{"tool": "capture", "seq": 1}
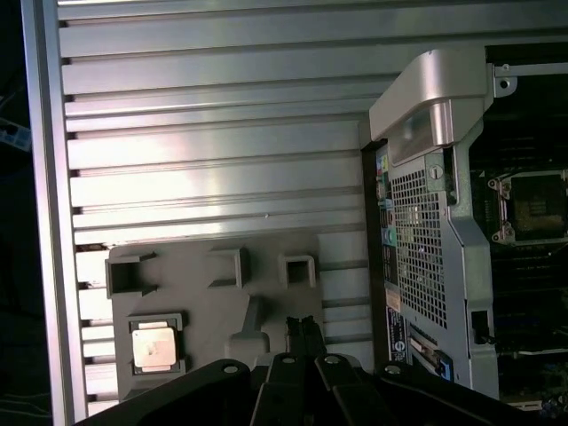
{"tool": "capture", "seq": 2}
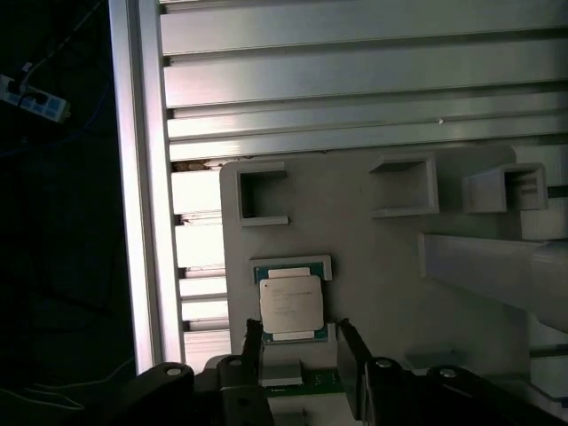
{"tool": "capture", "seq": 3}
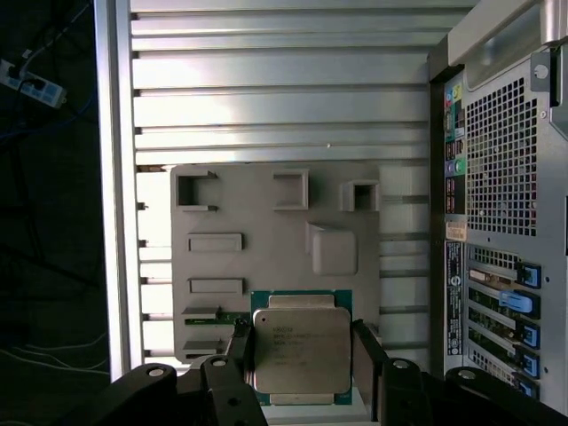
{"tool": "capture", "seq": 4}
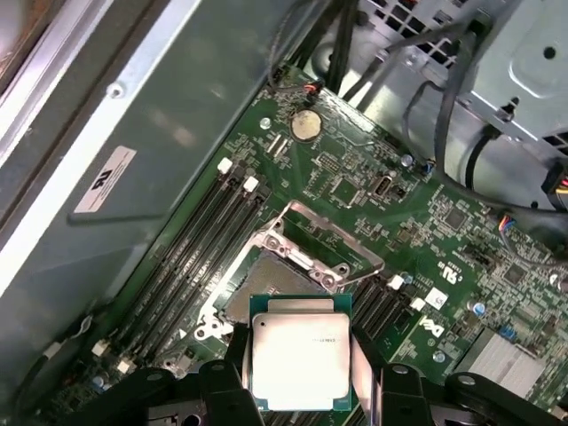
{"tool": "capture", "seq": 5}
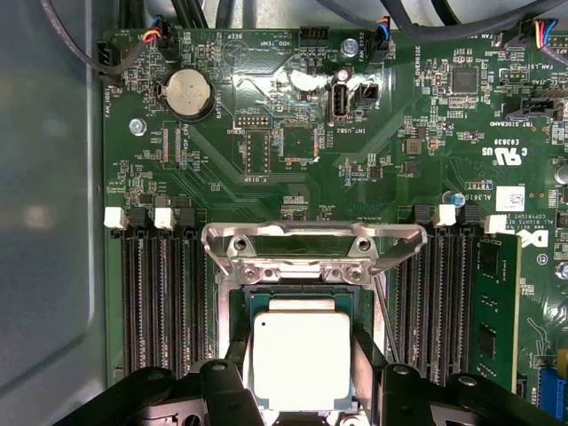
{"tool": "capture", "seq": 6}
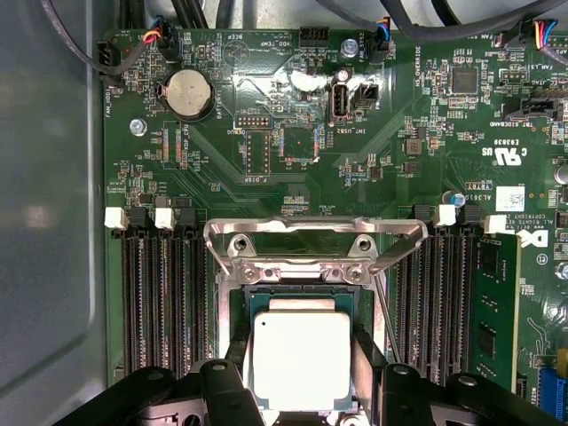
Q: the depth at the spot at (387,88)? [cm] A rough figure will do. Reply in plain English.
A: The depth is 16 cm.
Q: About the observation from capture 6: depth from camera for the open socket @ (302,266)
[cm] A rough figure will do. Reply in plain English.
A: Its depth is about 15 cm.
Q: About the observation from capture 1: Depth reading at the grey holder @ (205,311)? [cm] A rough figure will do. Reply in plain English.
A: It's roughly 37 cm from the lens.
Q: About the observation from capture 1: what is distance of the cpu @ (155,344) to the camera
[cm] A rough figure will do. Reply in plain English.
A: 35 cm from the camera.
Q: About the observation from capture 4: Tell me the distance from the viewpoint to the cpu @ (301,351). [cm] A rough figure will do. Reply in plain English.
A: It's roughly 15 cm from the lens.
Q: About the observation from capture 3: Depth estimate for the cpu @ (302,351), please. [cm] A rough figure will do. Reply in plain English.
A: 15 cm, roughly.
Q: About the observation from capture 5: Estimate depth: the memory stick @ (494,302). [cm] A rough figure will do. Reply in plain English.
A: It's about 14 cm away.
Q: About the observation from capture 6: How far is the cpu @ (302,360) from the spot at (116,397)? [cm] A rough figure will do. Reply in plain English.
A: I get 8 cm.
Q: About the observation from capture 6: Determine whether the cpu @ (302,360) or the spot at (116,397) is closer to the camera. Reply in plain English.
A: Closer: the spot at (116,397)
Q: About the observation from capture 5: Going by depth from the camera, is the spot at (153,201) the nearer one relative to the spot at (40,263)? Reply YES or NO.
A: NO
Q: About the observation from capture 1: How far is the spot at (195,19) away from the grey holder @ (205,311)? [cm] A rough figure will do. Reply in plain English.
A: Somewhere around 31 cm.
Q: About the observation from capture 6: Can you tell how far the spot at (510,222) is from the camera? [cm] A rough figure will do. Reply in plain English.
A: Approximately 16 cm.
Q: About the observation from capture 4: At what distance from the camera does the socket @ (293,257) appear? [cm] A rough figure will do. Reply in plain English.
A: The socket @ (293,257) sits about 24 cm away.
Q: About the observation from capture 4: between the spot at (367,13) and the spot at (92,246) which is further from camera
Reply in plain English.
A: The spot at (367,13) is more distant.
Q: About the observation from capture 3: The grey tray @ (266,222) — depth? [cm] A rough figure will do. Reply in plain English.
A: 37 cm from the camera.
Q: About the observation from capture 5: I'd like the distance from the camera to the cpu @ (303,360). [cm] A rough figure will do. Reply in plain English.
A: 15 cm, roughly.
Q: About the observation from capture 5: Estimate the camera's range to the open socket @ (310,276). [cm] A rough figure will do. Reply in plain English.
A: Estimated at 15 cm.
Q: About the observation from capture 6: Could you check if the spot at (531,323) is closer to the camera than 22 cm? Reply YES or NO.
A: YES
